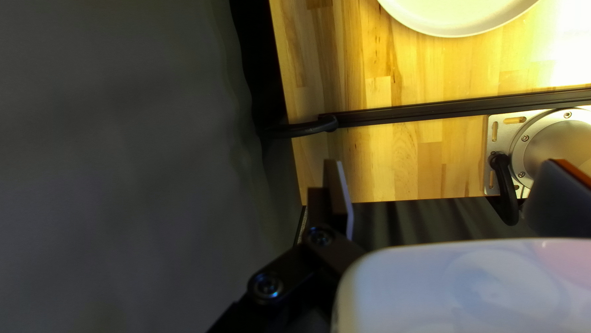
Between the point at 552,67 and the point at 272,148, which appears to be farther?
the point at 272,148

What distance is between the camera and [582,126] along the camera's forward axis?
39.9 centimetres

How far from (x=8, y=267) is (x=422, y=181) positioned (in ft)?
1.644

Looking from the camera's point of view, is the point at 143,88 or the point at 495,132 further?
the point at 495,132

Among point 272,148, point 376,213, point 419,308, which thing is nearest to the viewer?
point 419,308

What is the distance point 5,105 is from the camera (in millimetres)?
229

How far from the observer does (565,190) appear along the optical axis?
0.126 metres

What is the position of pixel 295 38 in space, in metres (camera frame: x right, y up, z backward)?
(-0.001, 0.178, -0.476)

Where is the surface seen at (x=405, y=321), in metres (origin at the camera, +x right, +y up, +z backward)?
(0.021, -0.029, -0.063)

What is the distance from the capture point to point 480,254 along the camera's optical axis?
0.074 meters

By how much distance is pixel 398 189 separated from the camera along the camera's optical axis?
21.49 inches

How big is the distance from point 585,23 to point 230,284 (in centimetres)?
57.5

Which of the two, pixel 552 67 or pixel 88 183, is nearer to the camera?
pixel 88 183

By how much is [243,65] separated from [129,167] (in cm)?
33.3

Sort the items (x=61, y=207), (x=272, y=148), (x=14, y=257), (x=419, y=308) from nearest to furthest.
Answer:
(x=419, y=308) → (x=14, y=257) → (x=61, y=207) → (x=272, y=148)

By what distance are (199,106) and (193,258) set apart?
0.200 metres

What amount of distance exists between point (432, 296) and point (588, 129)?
1.492 feet

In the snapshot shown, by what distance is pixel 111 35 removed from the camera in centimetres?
32.3

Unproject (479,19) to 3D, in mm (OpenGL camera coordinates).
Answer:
(230, 184, -427)

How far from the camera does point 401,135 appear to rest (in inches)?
20.03

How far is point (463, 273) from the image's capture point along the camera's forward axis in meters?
0.070

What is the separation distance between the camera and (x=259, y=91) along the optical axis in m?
0.616

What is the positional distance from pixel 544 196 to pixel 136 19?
382 millimetres
